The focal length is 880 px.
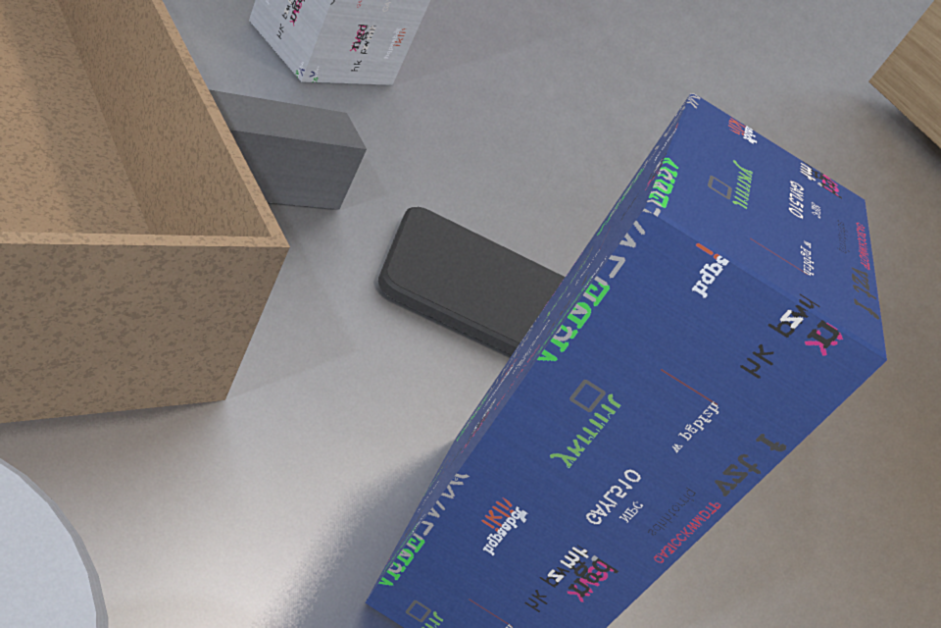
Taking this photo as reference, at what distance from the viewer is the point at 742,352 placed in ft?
0.65

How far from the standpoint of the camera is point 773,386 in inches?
7.90

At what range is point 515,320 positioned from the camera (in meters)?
0.42

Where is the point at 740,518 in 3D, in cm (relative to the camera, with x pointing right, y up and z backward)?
(12.4, -9.4, -40.5)

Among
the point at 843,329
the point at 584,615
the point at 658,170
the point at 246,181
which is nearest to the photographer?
the point at 843,329

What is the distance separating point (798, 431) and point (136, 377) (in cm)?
20.3

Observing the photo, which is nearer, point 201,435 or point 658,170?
point 658,170

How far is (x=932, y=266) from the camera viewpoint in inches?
30.93

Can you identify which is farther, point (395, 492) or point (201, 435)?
point (395, 492)

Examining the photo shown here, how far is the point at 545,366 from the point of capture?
0.715ft

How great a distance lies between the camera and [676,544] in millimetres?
232

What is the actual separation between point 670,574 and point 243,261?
0.696 feet

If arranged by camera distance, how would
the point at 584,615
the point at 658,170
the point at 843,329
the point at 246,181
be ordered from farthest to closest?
the point at 246,181, the point at 584,615, the point at 658,170, the point at 843,329

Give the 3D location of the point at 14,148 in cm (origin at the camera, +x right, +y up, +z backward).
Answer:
(-18.7, 6.8, -36.2)

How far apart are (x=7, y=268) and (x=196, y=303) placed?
57 mm

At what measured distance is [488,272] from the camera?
0.44 m

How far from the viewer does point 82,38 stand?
1.394ft

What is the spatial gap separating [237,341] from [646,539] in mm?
150

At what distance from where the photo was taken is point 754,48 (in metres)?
1.08

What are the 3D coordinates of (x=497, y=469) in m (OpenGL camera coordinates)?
(0.007, -0.042, -0.239)

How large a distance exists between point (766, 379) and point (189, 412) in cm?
19.9

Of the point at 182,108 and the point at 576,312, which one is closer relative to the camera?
the point at 576,312
